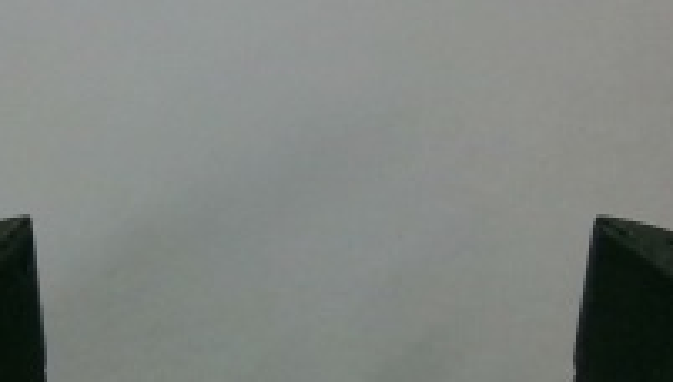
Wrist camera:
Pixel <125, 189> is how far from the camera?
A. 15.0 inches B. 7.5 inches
B. 7.5 inches
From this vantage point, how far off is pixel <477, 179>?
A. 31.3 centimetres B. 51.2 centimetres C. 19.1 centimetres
C. 19.1 centimetres
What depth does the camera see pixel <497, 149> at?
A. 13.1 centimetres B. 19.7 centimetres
B. 19.7 centimetres
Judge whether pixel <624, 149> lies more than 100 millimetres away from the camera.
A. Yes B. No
A. Yes
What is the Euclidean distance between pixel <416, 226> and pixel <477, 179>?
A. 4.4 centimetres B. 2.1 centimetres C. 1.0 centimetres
B. 2.1 centimetres
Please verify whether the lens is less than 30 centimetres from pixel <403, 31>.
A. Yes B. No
A. Yes
